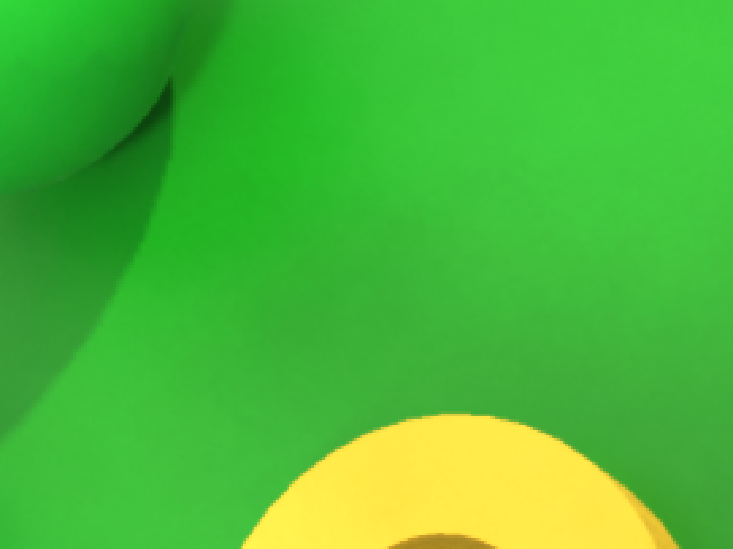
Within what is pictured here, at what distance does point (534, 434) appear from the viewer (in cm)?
19.1

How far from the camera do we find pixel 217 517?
0.228 meters

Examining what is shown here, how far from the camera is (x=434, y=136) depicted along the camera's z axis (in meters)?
0.234

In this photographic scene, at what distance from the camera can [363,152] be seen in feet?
0.783

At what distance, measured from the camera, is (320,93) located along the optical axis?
0.807 ft
